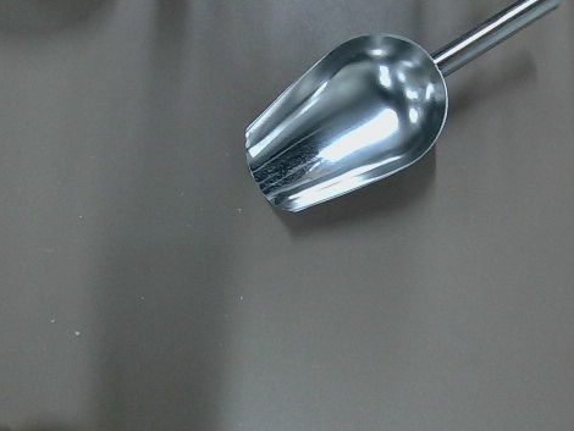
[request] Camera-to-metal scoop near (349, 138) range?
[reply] 0.387 m
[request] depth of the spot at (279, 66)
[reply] 0.424 m
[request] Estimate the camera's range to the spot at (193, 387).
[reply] 0.399 m
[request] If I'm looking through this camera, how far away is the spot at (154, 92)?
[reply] 0.426 m
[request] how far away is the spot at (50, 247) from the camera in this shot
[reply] 0.415 m
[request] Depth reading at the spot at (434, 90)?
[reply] 0.371 m
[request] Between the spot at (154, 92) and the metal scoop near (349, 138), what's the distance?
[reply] 0.152 m
